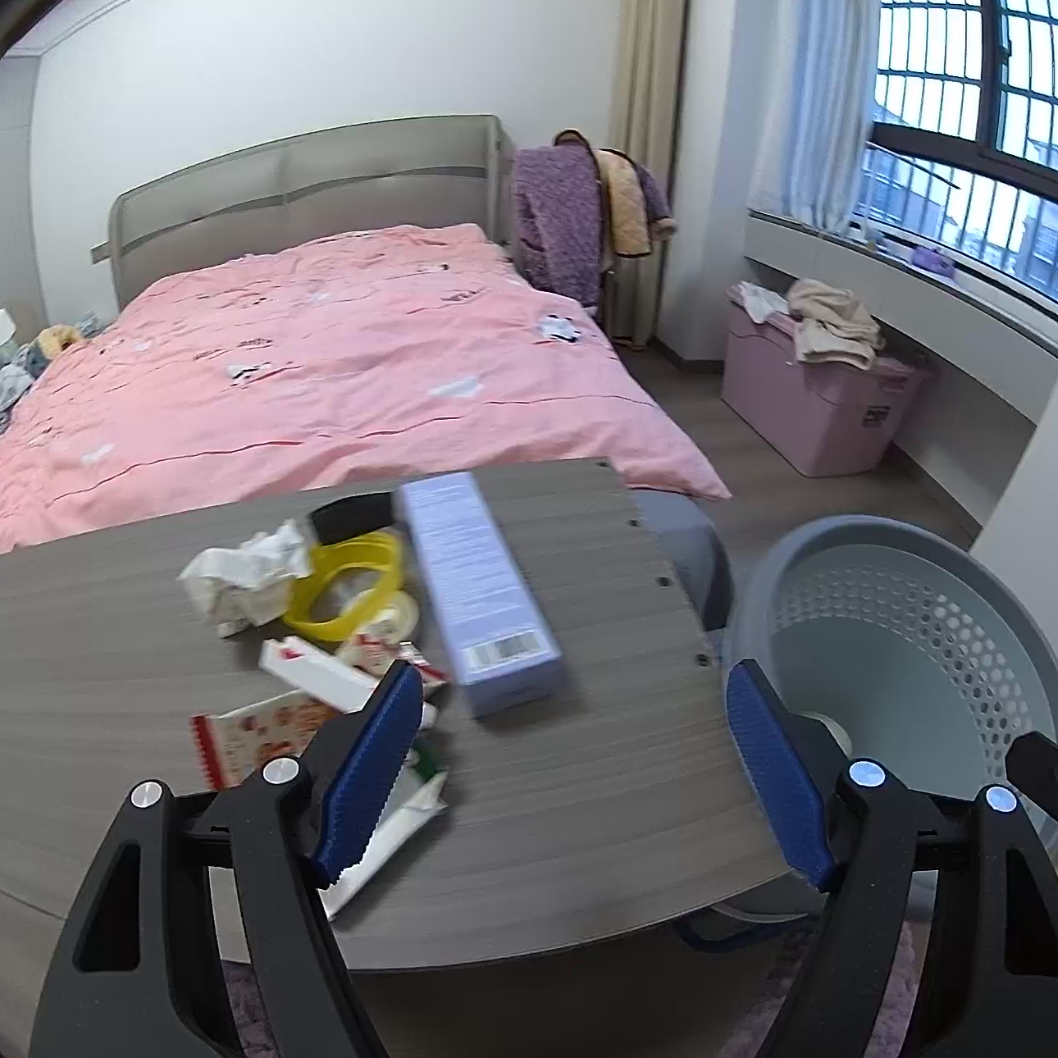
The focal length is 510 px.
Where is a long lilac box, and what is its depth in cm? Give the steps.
Position in the image: (472, 591)
Endpoints: (431, 606), (521, 574)
Span in the image = √((521 − 431)² + (606 − 574)²) = 96 px
Real span ≈ 4.6 cm
Distance from the camera = focal length × real span / span in the image = 510 × 4.6 / 96 = 24.4 cm
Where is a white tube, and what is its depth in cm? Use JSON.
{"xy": [399, 821], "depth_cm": 16.8}
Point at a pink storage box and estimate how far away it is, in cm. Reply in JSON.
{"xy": [818, 403], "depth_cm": 136.7}
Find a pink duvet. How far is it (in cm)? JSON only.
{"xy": [308, 378], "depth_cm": 67.4}
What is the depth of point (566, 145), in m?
1.128
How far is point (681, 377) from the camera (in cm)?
201.5
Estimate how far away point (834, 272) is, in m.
1.316
